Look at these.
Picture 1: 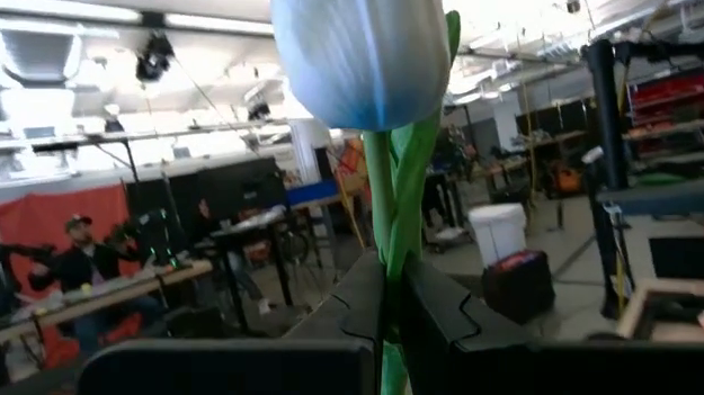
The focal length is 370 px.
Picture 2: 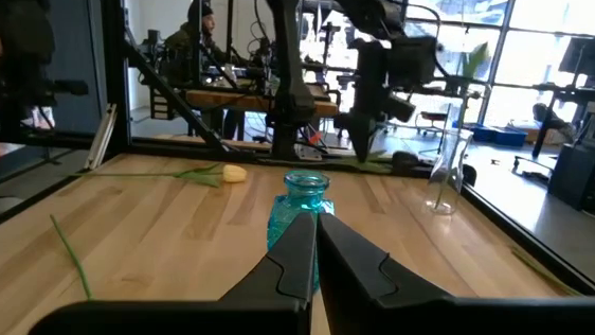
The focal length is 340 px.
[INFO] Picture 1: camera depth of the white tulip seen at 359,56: 0.3 feet
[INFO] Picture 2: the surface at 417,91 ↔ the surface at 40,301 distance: 1.9 feet
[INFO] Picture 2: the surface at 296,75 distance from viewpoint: 2.4 feet
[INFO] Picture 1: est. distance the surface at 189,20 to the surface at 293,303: 8.2 feet
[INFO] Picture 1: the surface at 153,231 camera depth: 8.9 feet
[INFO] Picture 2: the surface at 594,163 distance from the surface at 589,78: 3.1 feet
